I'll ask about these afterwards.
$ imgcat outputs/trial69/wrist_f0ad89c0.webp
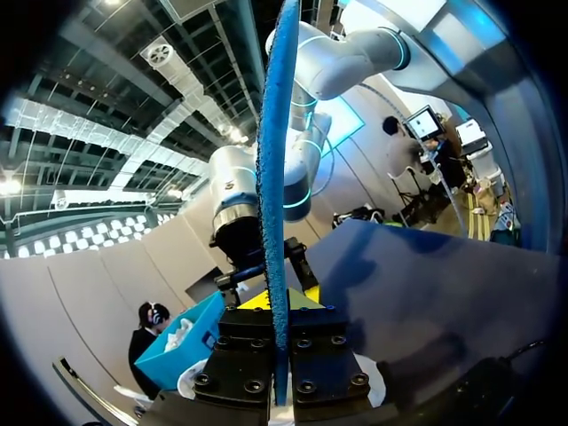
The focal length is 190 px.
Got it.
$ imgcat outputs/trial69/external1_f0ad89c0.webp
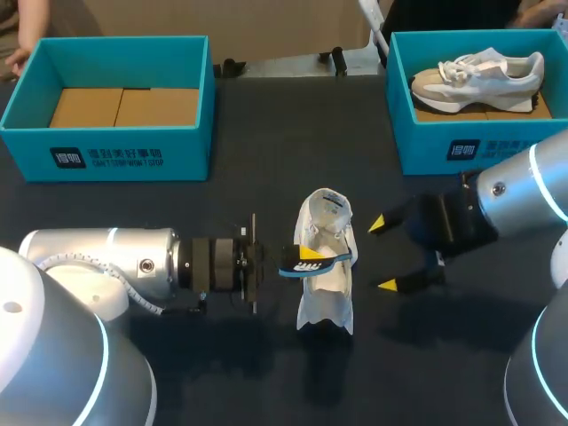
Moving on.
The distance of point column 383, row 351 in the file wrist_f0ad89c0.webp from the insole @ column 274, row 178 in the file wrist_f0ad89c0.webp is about 29 centimetres.
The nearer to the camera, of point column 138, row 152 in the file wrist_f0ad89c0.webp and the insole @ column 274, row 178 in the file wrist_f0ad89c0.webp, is the insole @ column 274, row 178 in the file wrist_f0ad89c0.webp.
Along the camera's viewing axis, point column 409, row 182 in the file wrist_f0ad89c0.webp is 157 centimetres out.
